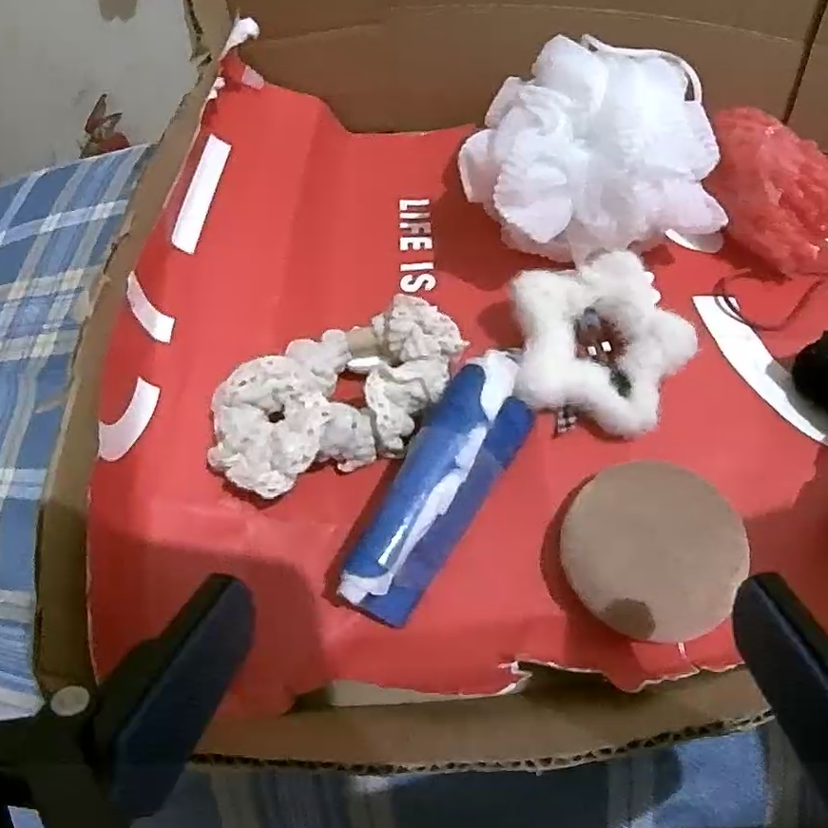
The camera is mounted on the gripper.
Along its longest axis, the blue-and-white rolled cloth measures 8.0 centimeters.
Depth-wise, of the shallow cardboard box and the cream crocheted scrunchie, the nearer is the shallow cardboard box.
